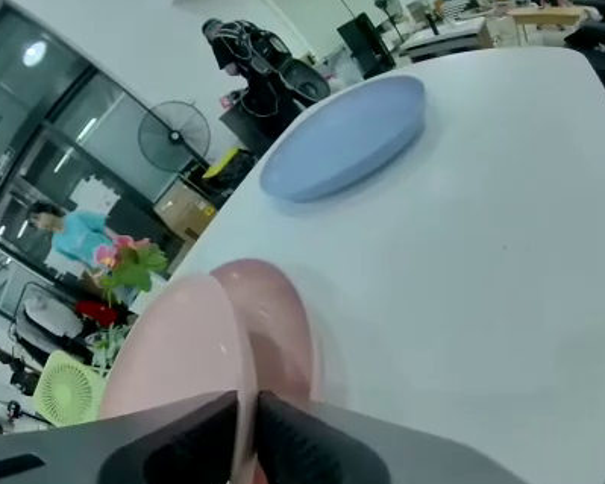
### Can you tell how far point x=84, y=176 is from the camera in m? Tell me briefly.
About 2.17 m.

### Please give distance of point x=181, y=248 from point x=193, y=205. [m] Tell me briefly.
Roughly 1.16 m in a straight line.

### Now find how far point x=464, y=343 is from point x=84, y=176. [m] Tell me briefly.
That's roughly 3.65 m.

